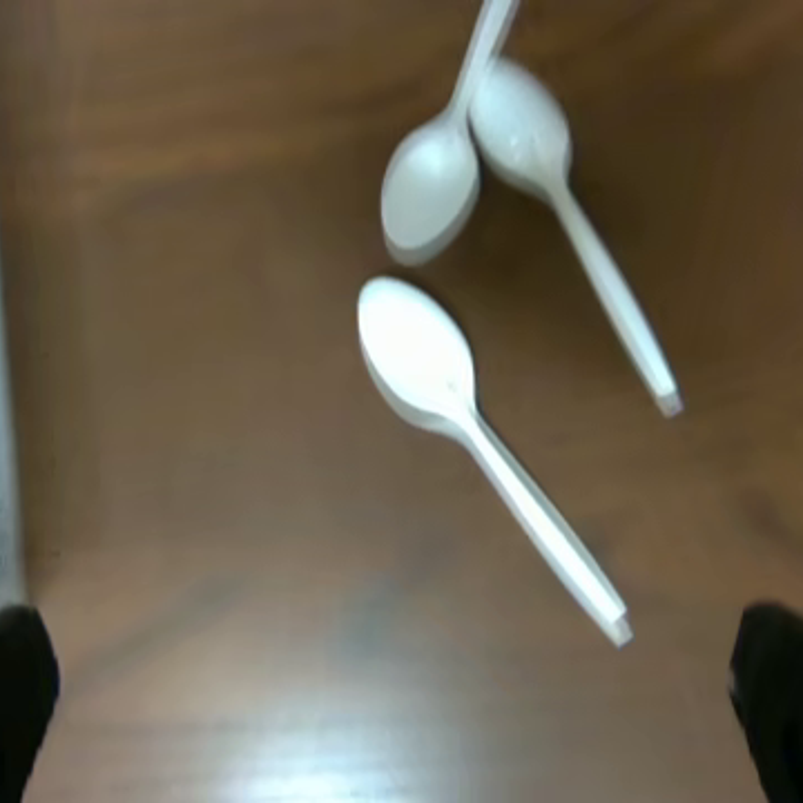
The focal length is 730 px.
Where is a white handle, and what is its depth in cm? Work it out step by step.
Pixel: (560, 547)
Edge pixels: (466, 418), (628, 639)
Size in the image = sqrt((628 - 466)^2 + (639 - 418)^2) = 274 px
True size: about 10.9 cm
Distance from the camera = focal length * true size / size in the image = 730 * 10.9 / 274 = 29.0 cm
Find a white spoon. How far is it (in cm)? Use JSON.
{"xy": [516, 119], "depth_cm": 31.7}
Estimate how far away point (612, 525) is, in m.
0.293
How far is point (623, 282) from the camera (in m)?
0.304
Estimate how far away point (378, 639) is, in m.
0.297
